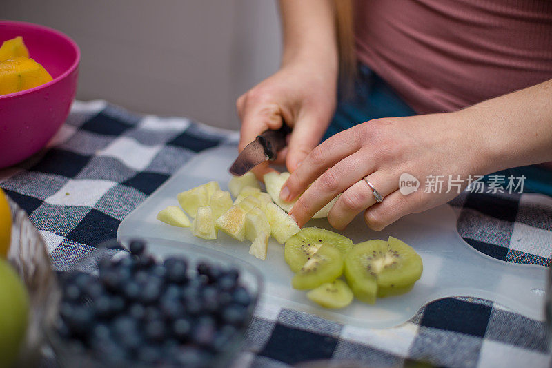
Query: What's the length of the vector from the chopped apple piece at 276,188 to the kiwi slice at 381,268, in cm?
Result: 12.0 centimeters.
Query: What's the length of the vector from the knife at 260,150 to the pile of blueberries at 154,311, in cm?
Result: 20.0 centimeters.
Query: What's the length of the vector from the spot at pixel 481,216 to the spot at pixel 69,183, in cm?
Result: 33.3 centimeters.
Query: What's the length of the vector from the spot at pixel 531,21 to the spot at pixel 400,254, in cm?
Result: 21.5 centimeters.
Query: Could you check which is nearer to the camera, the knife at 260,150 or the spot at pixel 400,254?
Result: The spot at pixel 400,254.
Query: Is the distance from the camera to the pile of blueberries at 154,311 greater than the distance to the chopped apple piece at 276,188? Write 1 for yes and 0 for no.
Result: 0
